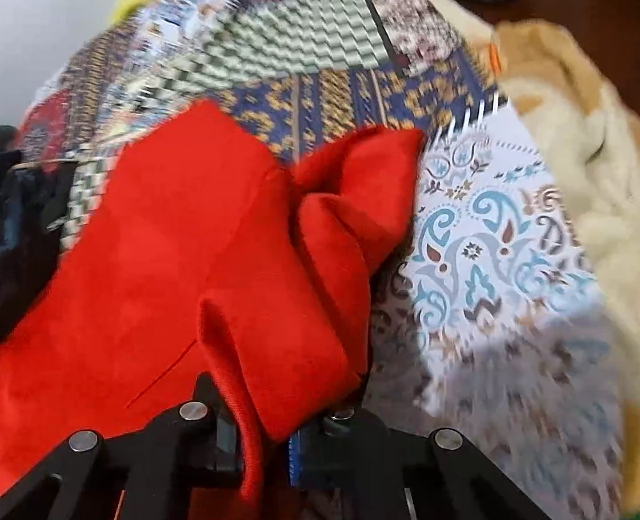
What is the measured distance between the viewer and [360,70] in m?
0.299

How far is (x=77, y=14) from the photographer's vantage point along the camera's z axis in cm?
85.8

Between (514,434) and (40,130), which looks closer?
(514,434)

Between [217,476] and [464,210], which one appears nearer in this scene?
[217,476]

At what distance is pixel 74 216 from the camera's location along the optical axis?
0.311 meters

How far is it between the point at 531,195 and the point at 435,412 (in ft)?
0.315

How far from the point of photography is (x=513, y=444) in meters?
0.089

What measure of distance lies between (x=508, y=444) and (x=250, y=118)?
11.55 inches

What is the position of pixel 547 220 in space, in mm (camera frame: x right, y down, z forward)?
(95, -15, 123)

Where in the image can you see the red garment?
(155, 278)

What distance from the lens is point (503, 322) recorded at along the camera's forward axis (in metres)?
0.115

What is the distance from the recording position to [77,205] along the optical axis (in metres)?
0.312

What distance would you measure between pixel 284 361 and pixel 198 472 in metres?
0.035

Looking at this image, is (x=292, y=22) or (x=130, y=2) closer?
(x=292, y=22)

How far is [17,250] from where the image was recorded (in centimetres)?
26.9

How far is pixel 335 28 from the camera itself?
34.0cm

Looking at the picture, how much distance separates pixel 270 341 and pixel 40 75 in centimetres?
167.4

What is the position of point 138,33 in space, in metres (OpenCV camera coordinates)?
(-0.282, -0.381, 0.437)
